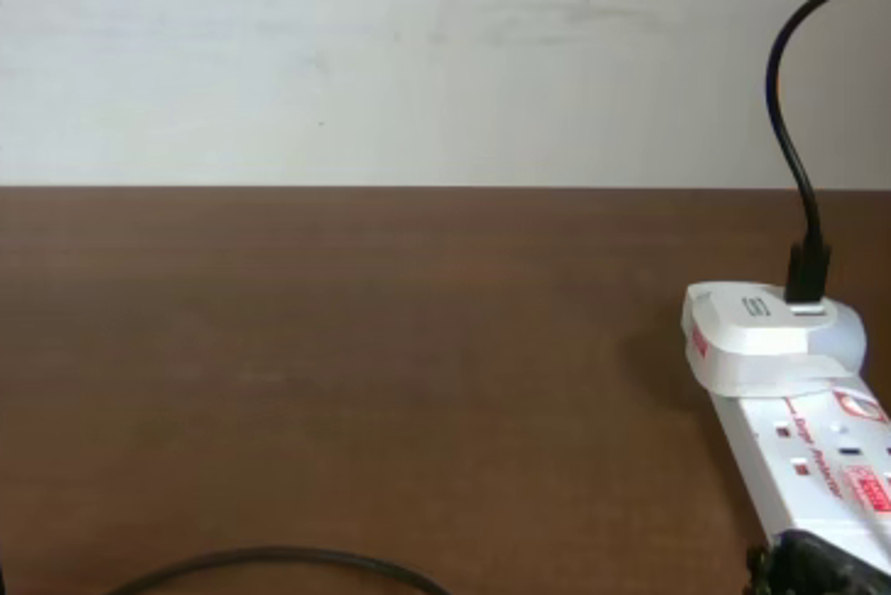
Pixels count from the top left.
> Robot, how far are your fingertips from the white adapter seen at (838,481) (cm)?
approx. 27.7 centimetres
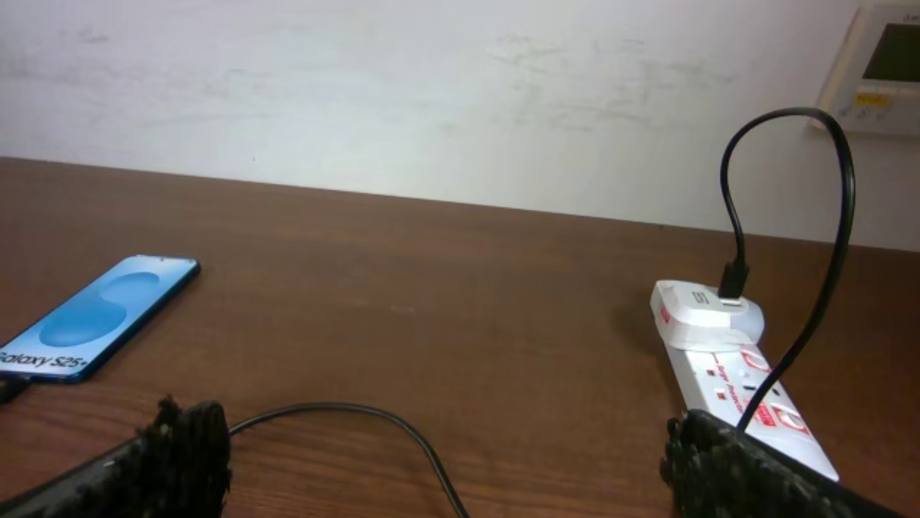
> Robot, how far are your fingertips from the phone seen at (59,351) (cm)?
approx. 37.2 centimetres
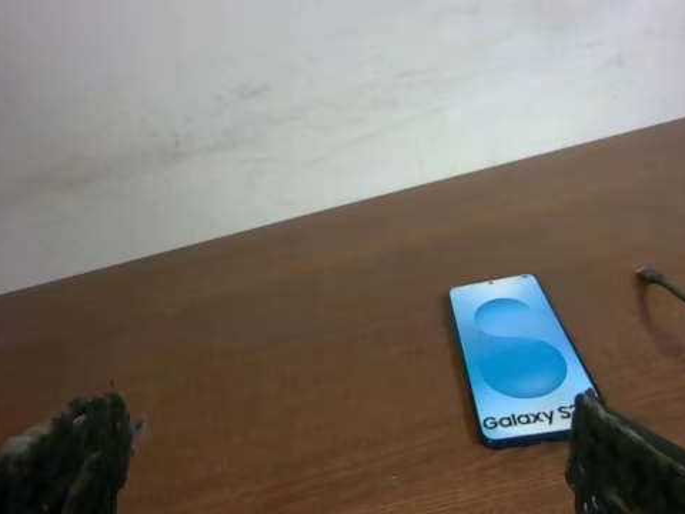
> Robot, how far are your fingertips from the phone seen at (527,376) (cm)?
approx. 24.1 centimetres
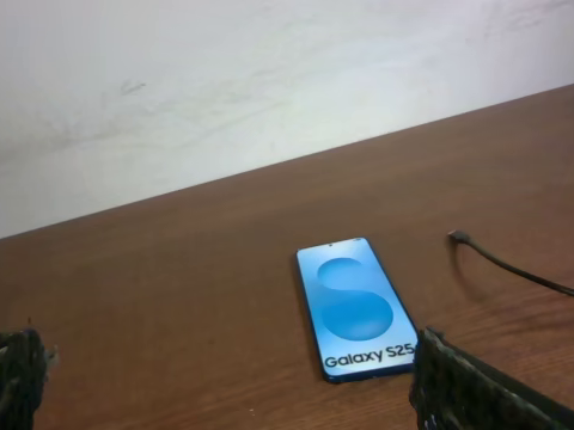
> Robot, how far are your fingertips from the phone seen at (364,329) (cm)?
approx. 23.5 centimetres
